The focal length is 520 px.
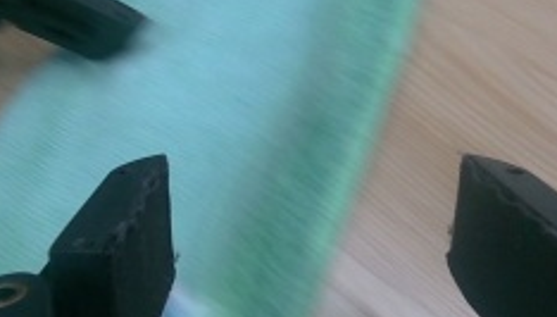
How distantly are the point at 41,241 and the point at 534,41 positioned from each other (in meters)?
0.192

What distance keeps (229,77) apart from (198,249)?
0.067 m

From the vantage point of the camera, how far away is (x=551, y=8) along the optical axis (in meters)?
0.209

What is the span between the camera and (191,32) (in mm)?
204

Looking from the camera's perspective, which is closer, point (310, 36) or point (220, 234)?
point (220, 234)

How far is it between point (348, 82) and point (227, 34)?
0.052 m

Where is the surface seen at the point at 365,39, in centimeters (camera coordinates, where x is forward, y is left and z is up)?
(20.2, -3.4, 4.6)

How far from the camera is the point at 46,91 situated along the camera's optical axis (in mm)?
191

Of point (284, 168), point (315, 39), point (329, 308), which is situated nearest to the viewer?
point (329, 308)

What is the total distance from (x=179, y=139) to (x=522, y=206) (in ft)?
0.405

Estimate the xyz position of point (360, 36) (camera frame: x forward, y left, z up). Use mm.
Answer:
(202, -32, 47)

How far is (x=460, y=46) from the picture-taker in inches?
7.87

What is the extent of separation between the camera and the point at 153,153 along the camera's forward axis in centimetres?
17.8

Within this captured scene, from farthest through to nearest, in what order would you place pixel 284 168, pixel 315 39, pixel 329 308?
pixel 315 39
pixel 284 168
pixel 329 308

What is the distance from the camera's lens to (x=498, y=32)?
0.203m

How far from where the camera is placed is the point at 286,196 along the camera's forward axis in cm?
17.0

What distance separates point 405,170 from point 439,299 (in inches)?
1.70

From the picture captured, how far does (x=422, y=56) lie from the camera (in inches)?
7.79

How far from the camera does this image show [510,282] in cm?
8.4

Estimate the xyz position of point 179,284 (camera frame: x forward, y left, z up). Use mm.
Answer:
(156, 30, -38)

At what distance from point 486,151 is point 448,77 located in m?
0.032

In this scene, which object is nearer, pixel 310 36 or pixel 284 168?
pixel 284 168

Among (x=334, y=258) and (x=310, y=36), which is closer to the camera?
(x=334, y=258)
